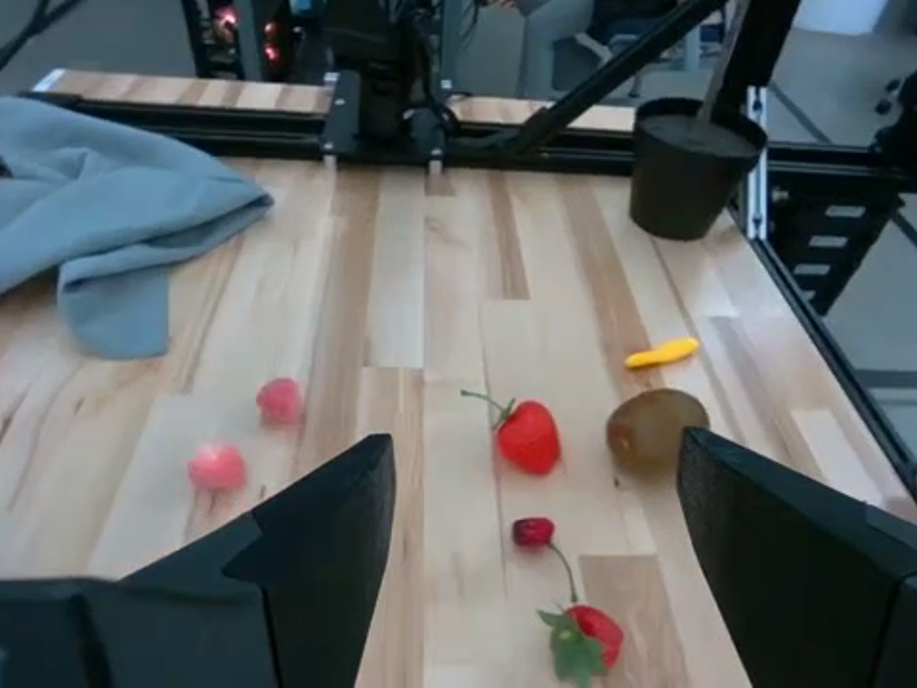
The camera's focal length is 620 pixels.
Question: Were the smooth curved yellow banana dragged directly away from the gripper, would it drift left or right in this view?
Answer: Right.

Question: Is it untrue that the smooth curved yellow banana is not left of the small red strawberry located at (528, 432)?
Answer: No.

